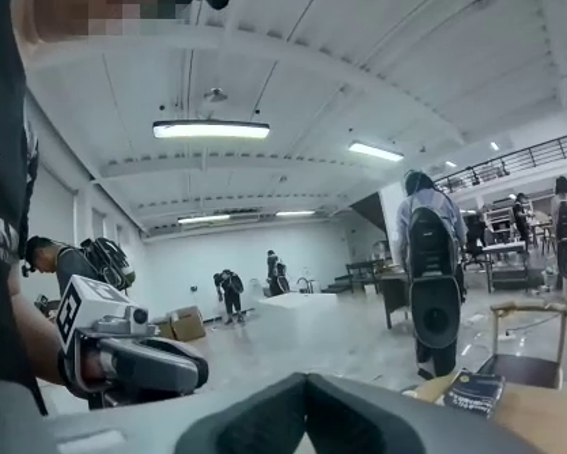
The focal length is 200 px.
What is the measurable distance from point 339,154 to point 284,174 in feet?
3.68

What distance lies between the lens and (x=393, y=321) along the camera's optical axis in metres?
2.48

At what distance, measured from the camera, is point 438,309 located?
1008 millimetres

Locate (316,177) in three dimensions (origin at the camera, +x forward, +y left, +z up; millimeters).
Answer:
(4485, -694, 1095)

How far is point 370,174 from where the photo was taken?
15.096ft

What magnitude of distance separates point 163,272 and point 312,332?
3660mm

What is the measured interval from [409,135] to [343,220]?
265.0 cm

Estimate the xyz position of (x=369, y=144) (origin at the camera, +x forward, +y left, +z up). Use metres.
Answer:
(2.874, -1.227, 1.259)

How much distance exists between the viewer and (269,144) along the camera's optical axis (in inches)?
124.55

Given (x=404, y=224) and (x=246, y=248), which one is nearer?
(x=404, y=224)

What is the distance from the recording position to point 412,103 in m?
2.26

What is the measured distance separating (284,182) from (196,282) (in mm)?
2937

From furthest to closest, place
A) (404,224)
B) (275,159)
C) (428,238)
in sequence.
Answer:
1. (275,159)
2. (404,224)
3. (428,238)

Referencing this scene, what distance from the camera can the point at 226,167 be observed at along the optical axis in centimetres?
327.7

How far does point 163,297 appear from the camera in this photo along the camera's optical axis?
4.16m

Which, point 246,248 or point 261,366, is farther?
point 246,248

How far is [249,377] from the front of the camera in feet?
6.00

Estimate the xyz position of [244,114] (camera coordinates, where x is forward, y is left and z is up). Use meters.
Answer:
(2.437, 0.488, 1.367)

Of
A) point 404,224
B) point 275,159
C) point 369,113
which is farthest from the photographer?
point 275,159

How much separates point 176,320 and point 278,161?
11.810 feet

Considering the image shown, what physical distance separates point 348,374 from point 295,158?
341.3 centimetres

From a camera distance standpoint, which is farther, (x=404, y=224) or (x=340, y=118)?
(x=340, y=118)

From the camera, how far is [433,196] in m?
1.19
